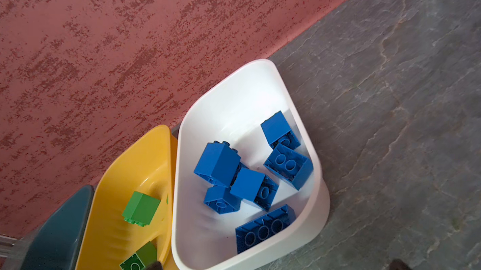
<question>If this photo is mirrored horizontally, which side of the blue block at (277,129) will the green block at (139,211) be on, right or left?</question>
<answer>right</answer>
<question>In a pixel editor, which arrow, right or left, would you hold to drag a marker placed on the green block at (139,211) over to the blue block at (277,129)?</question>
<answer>right</answer>
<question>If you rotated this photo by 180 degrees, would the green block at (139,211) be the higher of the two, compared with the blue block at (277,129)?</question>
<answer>yes</answer>
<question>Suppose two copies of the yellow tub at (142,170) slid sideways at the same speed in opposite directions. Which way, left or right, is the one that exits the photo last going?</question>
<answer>right</answer>
